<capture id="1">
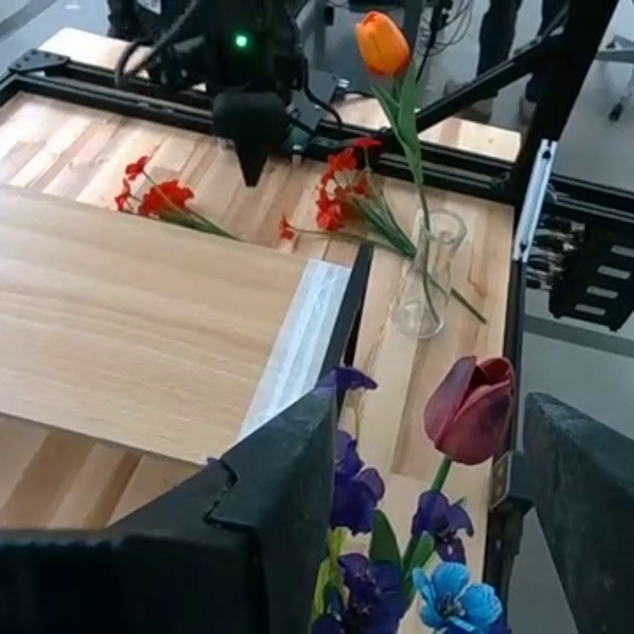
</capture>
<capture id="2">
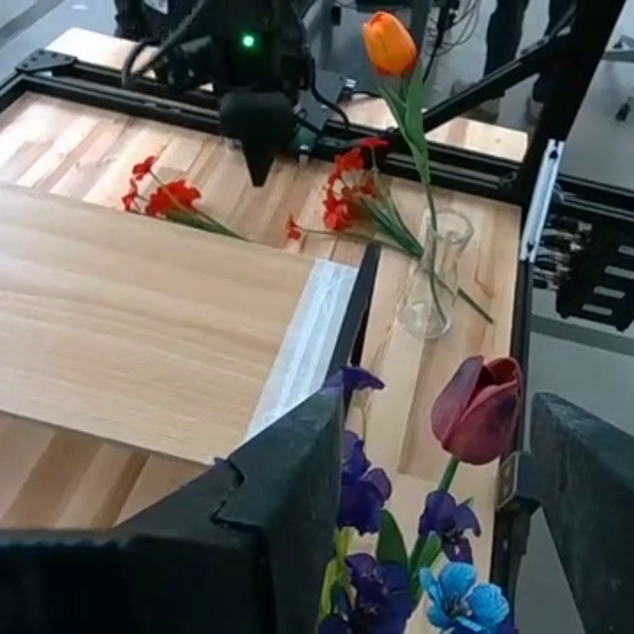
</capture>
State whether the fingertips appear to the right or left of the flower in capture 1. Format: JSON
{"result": "left"}

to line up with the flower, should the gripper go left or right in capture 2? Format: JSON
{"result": "right"}

